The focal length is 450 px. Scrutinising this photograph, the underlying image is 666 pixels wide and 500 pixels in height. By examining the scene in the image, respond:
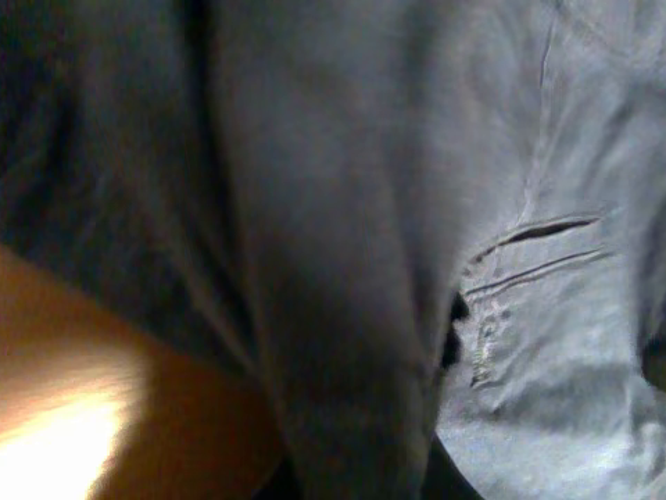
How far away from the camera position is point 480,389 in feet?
0.555

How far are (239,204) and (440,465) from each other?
0.266 ft

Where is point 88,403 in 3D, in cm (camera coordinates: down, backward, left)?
(3.7, -11.4, 6.0)

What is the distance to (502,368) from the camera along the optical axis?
6.92 inches

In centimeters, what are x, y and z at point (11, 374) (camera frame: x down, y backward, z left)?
(2.8, -10.6, 7.2)

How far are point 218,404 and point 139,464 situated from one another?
0.024m

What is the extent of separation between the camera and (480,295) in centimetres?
16.7

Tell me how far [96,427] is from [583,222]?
20.0 centimetres

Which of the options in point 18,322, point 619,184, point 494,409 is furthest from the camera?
point 619,184

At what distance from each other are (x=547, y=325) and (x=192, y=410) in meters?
0.148

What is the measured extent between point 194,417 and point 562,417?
6.47 inches

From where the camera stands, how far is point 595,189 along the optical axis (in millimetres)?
201

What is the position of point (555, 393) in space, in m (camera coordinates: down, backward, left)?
(0.065, -0.196, -0.101)

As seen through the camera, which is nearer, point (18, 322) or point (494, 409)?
point (18, 322)

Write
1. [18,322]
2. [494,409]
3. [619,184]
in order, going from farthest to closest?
[619,184] → [494,409] → [18,322]

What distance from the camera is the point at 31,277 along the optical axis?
0.341 feet

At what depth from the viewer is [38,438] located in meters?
0.110

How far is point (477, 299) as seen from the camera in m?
0.166

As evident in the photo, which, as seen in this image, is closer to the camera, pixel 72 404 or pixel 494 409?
pixel 72 404

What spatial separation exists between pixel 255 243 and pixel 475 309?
0.090 m

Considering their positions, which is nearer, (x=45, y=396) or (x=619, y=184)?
(x=45, y=396)

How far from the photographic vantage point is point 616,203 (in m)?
0.212

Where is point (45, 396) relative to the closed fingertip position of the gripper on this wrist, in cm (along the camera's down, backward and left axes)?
(0.0, -1.5, 7.3)

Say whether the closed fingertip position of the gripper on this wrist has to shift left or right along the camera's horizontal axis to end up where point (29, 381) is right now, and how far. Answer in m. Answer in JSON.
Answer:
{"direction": "left", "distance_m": 0.075}

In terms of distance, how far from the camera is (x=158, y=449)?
123 millimetres

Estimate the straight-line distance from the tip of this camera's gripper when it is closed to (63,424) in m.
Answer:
0.073

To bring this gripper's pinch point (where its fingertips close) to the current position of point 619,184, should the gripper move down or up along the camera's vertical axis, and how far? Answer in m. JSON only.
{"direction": "up", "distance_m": 0.066}
